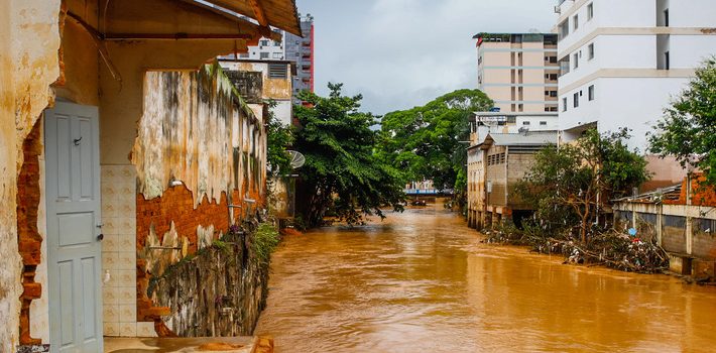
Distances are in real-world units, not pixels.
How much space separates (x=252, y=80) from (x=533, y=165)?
430 inches

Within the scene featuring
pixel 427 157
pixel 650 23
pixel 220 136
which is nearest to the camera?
pixel 220 136

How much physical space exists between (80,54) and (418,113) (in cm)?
4819

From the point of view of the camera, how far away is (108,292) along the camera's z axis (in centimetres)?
538

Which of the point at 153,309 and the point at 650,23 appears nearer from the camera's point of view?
the point at 153,309

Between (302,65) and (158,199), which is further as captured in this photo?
(302,65)

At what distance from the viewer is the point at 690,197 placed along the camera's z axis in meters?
17.0

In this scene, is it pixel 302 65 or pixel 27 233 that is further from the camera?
pixel 302 65

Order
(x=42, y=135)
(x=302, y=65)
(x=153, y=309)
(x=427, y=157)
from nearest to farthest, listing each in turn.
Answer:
(x=42, y=135) < (x=153, y=309) < (x=427, y=157) < (x=302, y=65)

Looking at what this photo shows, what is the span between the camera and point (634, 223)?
65.8ft

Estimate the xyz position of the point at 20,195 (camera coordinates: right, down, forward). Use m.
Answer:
(-1.93, 0.11, 3.72)

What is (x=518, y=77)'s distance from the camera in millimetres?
58531

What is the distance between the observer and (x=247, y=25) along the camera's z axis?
5270 mm

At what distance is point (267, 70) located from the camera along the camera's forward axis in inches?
1220

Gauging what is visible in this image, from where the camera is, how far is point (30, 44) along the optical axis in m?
3.27

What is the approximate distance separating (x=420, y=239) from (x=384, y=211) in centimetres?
2235

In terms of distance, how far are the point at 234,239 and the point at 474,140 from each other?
32.2 meters

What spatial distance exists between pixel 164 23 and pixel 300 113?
86.6 ft

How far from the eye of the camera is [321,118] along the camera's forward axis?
31.7m

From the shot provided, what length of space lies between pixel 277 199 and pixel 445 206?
3008cm

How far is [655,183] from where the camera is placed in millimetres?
22703

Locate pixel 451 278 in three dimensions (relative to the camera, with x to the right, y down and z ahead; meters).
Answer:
(2.54, 2.79, 17.69)

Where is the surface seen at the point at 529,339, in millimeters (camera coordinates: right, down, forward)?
(2991, 2833, 11305)
